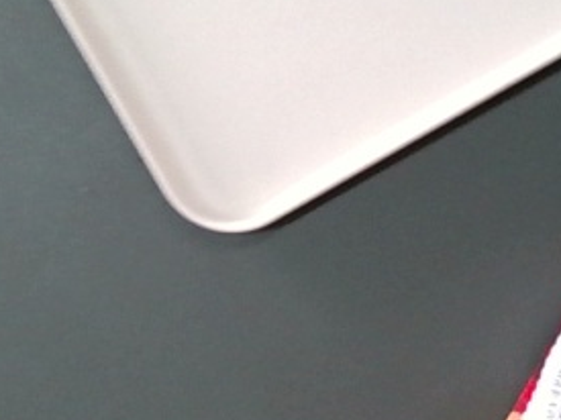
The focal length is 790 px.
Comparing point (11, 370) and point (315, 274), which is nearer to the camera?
point (315, 274)

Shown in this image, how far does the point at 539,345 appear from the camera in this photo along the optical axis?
0.352 metres

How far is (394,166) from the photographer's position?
1.174ft

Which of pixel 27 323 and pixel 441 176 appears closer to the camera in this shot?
pixel 441 176

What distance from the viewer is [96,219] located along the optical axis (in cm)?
38.0

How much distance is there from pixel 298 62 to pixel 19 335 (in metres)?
0.187

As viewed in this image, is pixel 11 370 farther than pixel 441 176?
Yes

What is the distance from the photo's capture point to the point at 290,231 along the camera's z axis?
36.7 cm

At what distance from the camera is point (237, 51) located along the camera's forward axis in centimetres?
36.4

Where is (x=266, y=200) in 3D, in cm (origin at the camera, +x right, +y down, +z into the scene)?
(-0.6, -0.4, 36.6)

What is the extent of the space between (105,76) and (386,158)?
13.2 cm

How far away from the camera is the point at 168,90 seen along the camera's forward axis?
371 mm

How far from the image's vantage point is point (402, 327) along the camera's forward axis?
0.362 metres

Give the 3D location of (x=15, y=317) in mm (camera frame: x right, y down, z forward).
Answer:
(-126, 52, 390)

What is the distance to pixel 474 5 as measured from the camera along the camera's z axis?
1.134ft

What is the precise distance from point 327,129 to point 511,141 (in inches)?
3.25

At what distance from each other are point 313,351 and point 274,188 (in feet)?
0.257

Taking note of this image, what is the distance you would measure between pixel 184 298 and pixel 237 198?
0.177 ft

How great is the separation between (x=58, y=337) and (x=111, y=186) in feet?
0.255

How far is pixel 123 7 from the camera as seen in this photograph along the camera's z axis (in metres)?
0.371

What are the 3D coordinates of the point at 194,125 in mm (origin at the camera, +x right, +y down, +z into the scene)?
(-38, -38, 370)
